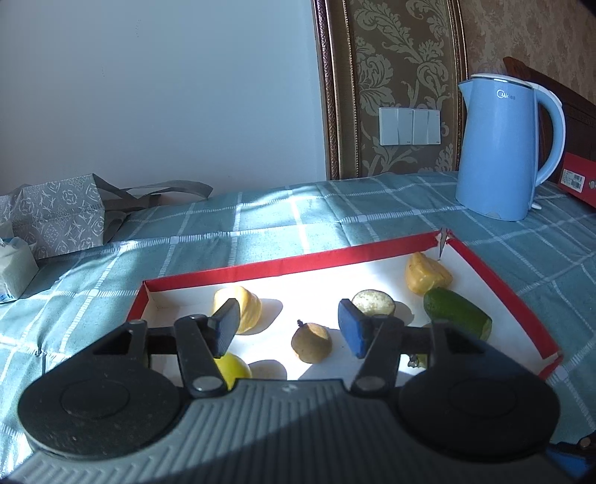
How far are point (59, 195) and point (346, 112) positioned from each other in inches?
22.75

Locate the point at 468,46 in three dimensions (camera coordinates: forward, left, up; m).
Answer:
(0.531, -0.519, 0.550)

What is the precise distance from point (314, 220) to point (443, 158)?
0.470m

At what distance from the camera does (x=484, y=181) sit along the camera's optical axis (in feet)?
1.170

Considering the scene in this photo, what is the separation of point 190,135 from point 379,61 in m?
0.468

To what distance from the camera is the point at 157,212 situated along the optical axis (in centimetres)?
49.3

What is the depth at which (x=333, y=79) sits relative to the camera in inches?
19.95

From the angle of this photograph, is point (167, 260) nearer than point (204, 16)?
Yes

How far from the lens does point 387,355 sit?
0.238 ft

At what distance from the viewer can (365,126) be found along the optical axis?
1.879 ft

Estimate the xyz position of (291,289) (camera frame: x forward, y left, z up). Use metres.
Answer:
(0.253, -0.002, -0.050)

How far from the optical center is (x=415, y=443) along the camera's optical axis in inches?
1.52

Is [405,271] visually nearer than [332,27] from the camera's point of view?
Yes

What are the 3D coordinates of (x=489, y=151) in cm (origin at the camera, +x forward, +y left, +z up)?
(33.6, -31.4, 13.2)

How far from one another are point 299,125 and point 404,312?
0.513 meters

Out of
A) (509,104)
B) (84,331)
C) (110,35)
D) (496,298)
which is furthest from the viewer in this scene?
(110,35)

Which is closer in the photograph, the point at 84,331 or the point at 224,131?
the point at 84,331

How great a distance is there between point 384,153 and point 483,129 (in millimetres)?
285

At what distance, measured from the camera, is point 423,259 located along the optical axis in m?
0.237

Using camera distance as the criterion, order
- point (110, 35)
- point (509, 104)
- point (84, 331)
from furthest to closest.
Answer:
point (110, 35), point (509, 104), point (84, 331)

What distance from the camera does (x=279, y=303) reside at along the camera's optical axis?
24.2 centimetres

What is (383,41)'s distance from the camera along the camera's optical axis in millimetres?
484

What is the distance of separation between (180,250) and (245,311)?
0.188m
